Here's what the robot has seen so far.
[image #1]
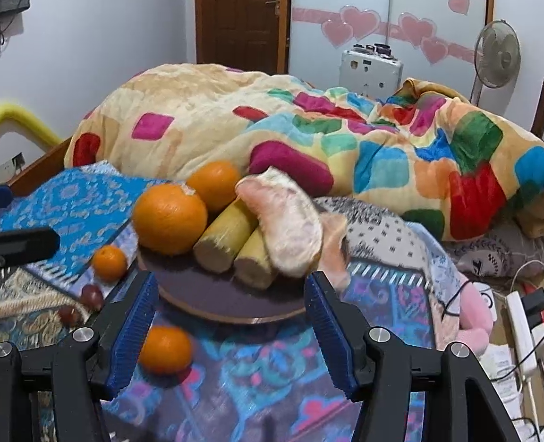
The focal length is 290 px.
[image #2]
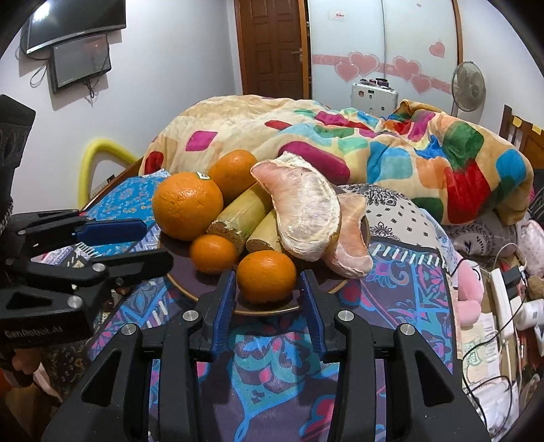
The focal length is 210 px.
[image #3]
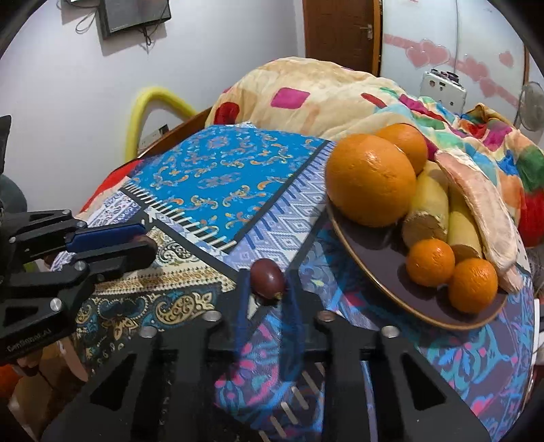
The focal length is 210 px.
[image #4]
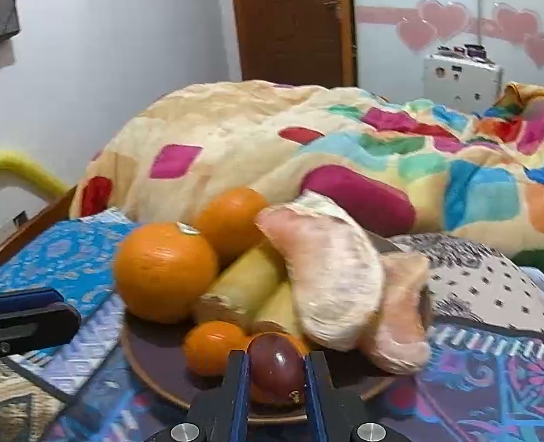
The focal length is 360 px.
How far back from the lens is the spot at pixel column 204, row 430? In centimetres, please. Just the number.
7.1
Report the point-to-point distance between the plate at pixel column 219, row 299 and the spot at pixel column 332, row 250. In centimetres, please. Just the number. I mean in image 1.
10.4
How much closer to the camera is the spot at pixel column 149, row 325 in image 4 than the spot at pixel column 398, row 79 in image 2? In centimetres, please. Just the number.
101.9
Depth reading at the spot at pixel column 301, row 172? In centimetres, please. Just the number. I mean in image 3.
20.5
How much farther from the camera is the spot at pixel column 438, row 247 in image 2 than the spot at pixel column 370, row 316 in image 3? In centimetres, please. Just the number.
6.2
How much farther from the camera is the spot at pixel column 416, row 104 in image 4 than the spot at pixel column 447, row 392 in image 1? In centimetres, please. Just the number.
92.4
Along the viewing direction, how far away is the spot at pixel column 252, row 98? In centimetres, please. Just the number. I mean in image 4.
88.0
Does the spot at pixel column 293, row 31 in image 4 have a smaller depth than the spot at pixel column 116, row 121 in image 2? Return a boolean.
false
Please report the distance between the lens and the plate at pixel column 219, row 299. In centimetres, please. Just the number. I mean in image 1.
22.1
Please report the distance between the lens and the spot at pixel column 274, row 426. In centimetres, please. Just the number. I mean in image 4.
15.6
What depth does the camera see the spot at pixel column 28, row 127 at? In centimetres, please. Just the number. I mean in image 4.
116.6
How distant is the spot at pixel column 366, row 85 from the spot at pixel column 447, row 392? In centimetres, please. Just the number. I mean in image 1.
174.4
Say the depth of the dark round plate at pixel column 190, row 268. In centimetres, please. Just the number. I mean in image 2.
16.1
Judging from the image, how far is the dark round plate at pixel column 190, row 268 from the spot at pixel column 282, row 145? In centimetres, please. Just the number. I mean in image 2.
34.0
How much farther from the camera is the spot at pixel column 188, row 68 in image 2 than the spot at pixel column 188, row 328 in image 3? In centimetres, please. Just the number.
138.7
